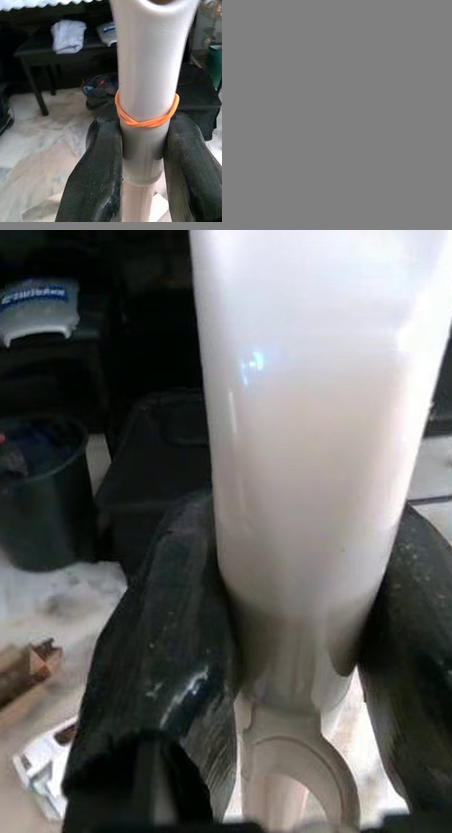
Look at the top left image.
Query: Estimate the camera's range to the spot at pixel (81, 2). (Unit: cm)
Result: 112.3 cm
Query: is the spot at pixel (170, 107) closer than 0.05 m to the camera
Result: no
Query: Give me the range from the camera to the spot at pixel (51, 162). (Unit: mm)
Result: 1095 mm
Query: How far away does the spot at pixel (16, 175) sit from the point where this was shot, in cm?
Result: 105.5 cm
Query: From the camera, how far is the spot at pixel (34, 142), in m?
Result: 1.229 m
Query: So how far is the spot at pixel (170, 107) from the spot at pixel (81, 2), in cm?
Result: 119.9 cm
